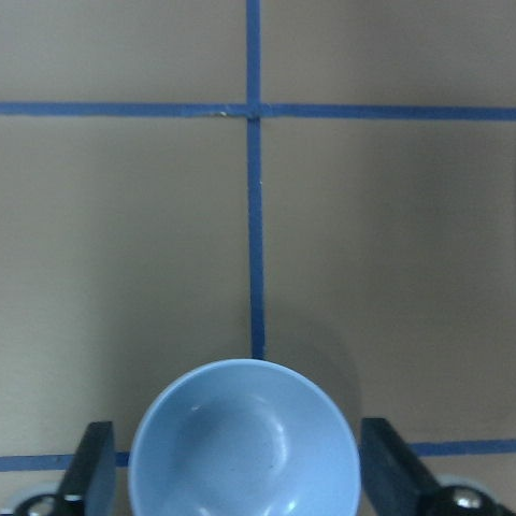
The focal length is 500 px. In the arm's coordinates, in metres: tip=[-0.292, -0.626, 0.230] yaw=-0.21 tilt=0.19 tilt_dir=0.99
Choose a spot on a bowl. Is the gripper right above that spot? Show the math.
Bowl: pixel (242, 438)
Where the gripper would land: (192, 355)
Gap right in the image ≈ 0.034 m
Gap up in the image ≈ -0.058 m
Image right, in the arm's axes = (cos(yaw), sin(yaw)) = (cos(-0.21), sin(-0.21)) = (0.978, -0.208)
Image up, in the arm's axes = (-sin(yaw), cos(yaw)) = (0.208, 0.978)
Move = gap right · image right + gap up · image up = 0.034 · (0.978, -0.208) + (-0.058) · (0.208, 0.978) = (0.021, -0.064) m
Target = tip + move = (-0.292, -0.626) + (0.021, -0.064) = (-0.271, -0.690) m
Distance to move = √(0.021² + (-0.064)²) = 0.067 m
Lined up (within 0.02 m)? 0.067 ≥ 0.02, so no
